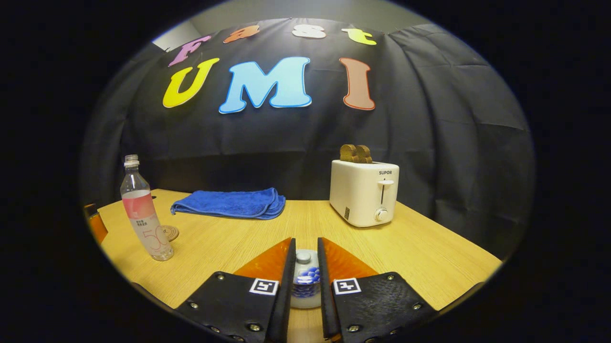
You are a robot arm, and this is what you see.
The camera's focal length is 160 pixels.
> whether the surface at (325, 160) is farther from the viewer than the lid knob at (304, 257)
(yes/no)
yes
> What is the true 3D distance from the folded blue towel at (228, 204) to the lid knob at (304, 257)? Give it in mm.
380 mm
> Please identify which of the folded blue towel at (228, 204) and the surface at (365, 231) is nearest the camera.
the surface at (365, 231)
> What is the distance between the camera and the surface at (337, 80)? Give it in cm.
49.7 cm
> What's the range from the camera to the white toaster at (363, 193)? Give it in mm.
312 mm
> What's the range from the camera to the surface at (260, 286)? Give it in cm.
5.9 cm
